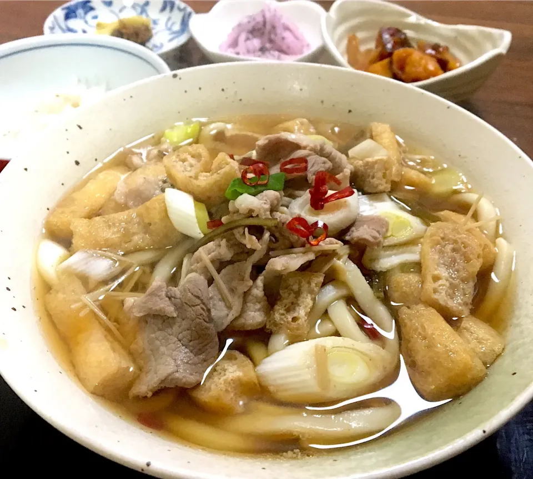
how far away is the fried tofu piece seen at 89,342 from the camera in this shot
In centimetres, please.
23.6
